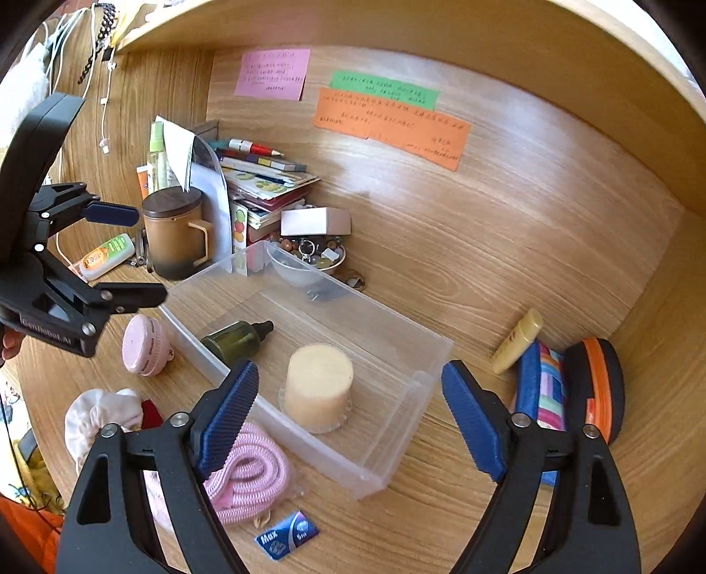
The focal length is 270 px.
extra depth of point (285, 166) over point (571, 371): 9.3cm
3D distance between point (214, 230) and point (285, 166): 13.3cm
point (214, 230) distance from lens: 34.8cm
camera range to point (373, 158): 32.4cm
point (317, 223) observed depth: 32.9cm
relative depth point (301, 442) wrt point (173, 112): -15.9cm
